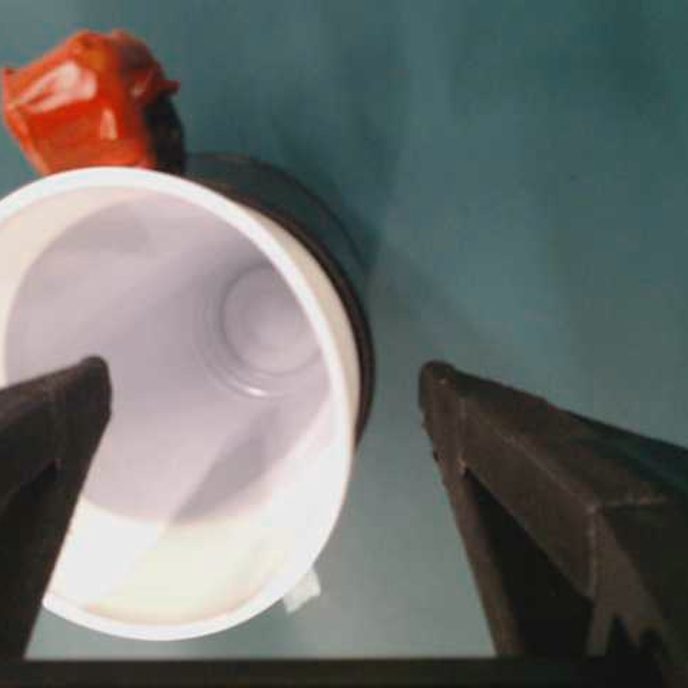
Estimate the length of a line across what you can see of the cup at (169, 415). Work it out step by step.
True span ≈ 7.4 cm
Edges: (23, 187), (284, 595)
Span in the image = √((284 - 23)² + (595 - 187)²) = 484 px
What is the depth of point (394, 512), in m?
0.24
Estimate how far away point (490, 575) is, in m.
0.10
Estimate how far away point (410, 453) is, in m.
0.23
